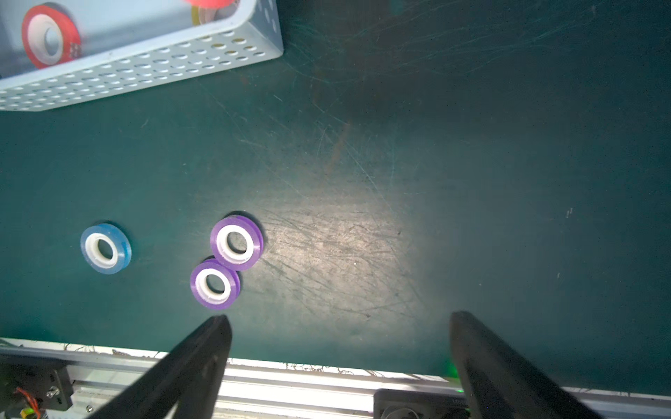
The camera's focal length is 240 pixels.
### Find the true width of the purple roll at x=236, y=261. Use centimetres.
Around 5.4 centimetres across.

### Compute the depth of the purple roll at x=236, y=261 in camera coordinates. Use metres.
I'd say 0.245 metres.

